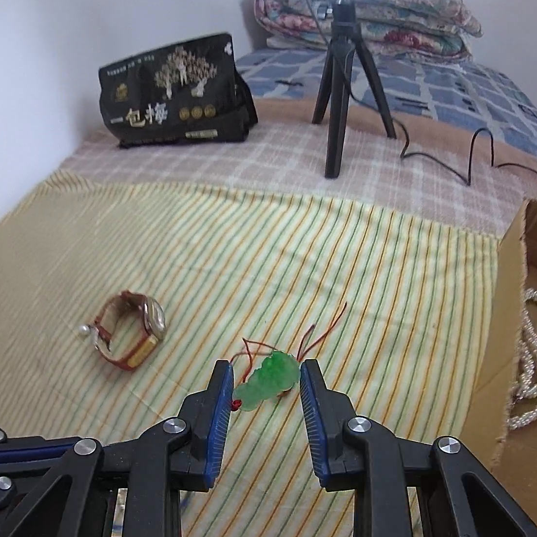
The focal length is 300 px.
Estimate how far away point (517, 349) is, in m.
0.107
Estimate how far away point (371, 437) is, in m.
0.071
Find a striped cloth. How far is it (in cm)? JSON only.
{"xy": [233, 265], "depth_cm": 23.5}
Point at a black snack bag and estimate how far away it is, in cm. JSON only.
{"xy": [184, 91], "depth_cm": 32.0}
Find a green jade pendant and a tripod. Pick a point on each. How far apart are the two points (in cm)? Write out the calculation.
Green jade pendant: pixel (278, 373), depth ≈ 11.9 cm
Tripod: pixel (346, 41), depth ≈ 21.8 cm
Difference in the image plane ≈ 29.8 cm
Depth difference = 21.8 - 11.9 = 9.9 cm
Total distance = √(difference in the image plane² + depth difference²) = √(29.8² + 9.9²) = 31.4 cm
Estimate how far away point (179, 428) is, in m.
0.076
